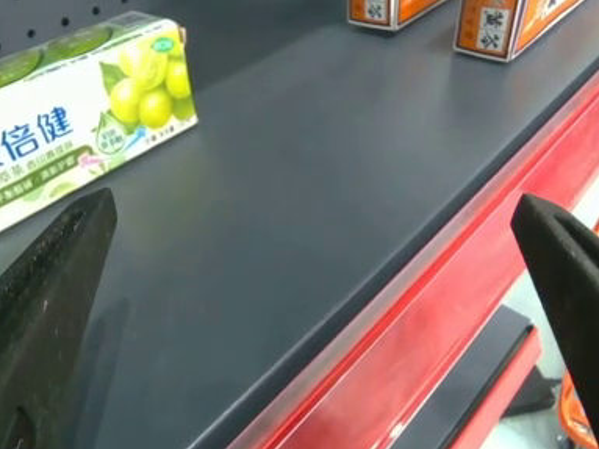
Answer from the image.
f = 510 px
[request] whats closer to the camera the spot at pixel 488,46 or the dark shelf near 291,216
[reply] The dark shelf near 291,216.
[request] In this photo, does the spot at pixel 441,293 lie less than 38cm from the point the shot was taken from?
[reply] Yes.
[request] Estimate how far from the lens the spot at pixel 215,310 is.
[reply] Roughly 15.9cm.
